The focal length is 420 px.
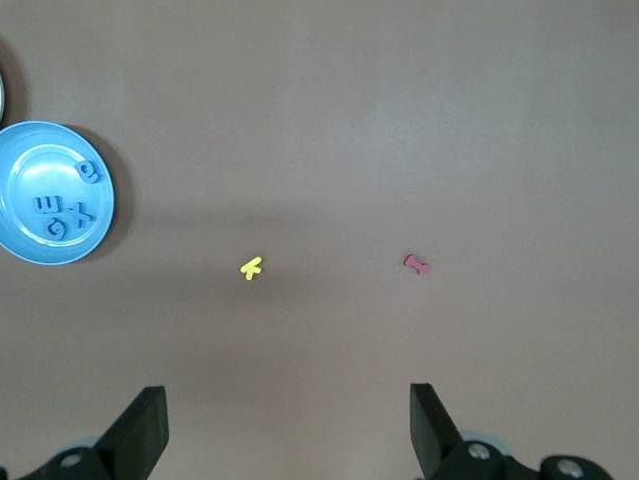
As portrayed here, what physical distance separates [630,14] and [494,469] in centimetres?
64.7

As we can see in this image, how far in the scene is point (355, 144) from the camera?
1.837 feet

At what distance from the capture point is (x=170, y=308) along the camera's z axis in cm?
60.9

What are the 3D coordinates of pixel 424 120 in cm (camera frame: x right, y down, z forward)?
(14.0, -16.0, 55.2)

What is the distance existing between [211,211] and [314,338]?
23.7 centimetres

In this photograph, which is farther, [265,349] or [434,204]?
[265,349]

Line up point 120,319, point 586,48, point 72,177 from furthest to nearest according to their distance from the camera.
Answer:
point 120,319 → point 72,177 → point 586,48

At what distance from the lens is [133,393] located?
2.081ft

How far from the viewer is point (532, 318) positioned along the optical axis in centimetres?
59.2

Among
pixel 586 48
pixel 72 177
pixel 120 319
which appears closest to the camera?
pixel 586 48

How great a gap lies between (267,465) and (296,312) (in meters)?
0.258

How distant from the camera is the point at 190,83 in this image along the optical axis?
0.554 meters

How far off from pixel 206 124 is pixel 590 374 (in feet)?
2.155

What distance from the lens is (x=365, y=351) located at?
1.999ft

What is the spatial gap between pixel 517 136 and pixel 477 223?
0.417 ft

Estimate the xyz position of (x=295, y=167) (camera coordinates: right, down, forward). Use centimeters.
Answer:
(-3.3, -10.0, 56.8)

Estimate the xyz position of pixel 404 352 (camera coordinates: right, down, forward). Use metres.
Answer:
(0.125, 0.165, 0.607)

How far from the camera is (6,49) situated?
554 millimetres

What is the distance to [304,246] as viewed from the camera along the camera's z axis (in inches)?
23.07

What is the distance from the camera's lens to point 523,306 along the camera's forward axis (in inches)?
23.21

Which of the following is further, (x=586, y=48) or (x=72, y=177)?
(x=72, y=177)

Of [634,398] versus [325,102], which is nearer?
[325,102]

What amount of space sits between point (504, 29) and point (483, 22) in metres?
0.029
